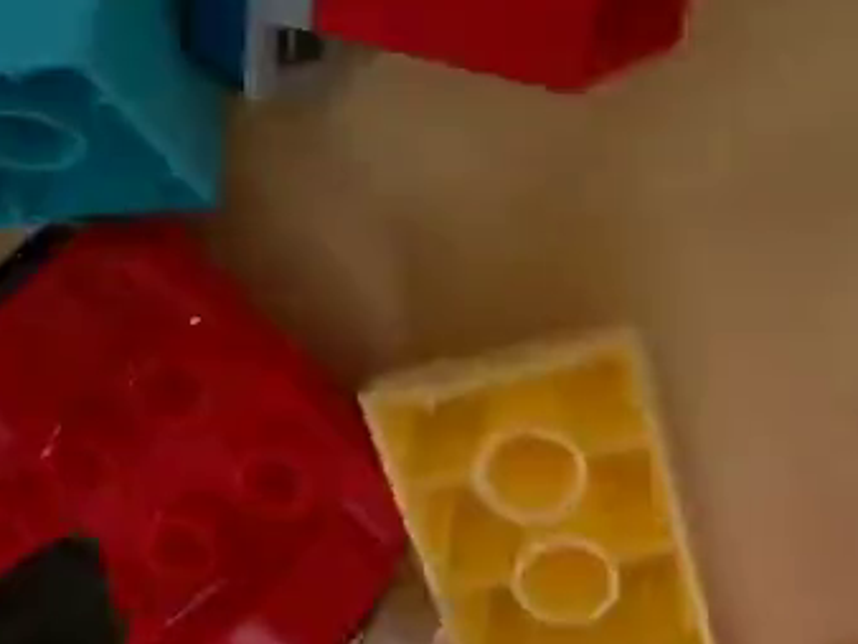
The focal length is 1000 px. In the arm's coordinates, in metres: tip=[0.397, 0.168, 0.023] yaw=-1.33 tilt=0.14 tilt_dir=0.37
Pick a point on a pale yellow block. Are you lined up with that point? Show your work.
Pale yellow block: pixel (524, 455)
Where the gripper would land: (534, 458)
Gap right in the image ≈ -0.001 m
Gap up in the image ≈ 0.000 m
Image right, in the arm's axes = (cos(yaw), sin(yaw)) = (cos(-1.33), sin(-1.33)) = (0.238, -0.971)
Image up, in the arm's axes = (-sin(yaw), cos(yaw)) = (0.971, 0.238)
Move = gap right × image right + gap up × image up = -0.001 × (0.238, -0.971) + 0.000 × (0.971, 0.238) = (0.000, 0.001) m
Goal = tip + move = (0.397, 0.168) + (0.000, 0.001) = (0.397, 0.169) m
Distance to move = √(0.000² + 0.001²) = 0.001 m
Lined up (within 0.02 m)? 0.001 < 0.02, so yes
